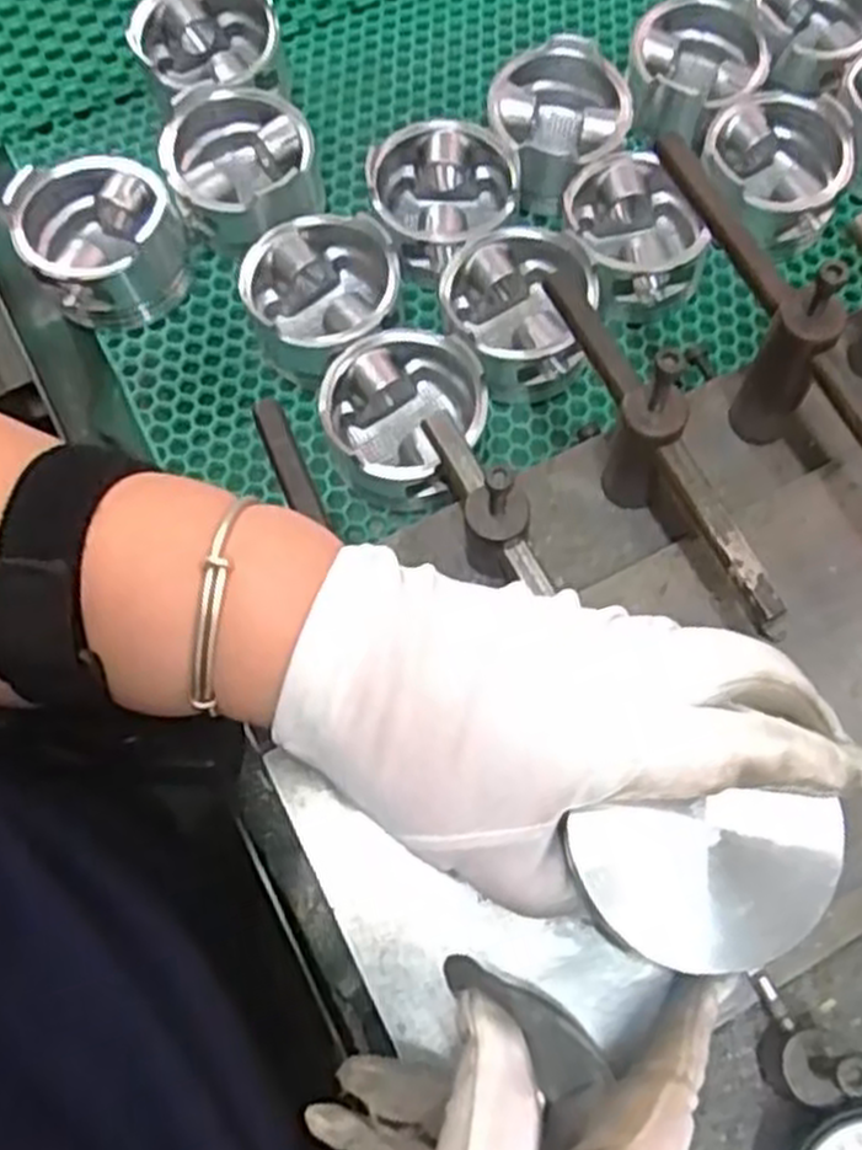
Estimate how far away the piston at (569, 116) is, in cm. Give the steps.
Endpoints: (626, 83), (519, 206)
Actual span: about 9.2 cm
Span in pixels = sqrt((626 - 519)^2 + (206 - 83)^2) = 163 px
Focal length: about 980 px
Distance = focal length * actual span / span in pixels = 980 * 9.2 / 163 = 55.3 cm
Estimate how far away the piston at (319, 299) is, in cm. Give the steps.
Endpoints: (256, 337), (384, 230)
Actual span: about 8.7 cm
Span in pixels = sqrt((384 - 256)^2 + (337 - 230)^2) = 167 px
Distance = focal length * actual span / span in pixels = 980 * 8.7 / 167 = 51.1 cm
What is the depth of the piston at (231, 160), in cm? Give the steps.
Endpoints: (193, 97), (265, 233)
Actual span: about 8.3 cm
Span in pixels = sqrt((265 - 193)^2 + (233 - 97)^2) = 154 px
Distance = focal length * actual span / span in pixels = 980 * 8.3 / 154 = 52.8 cm
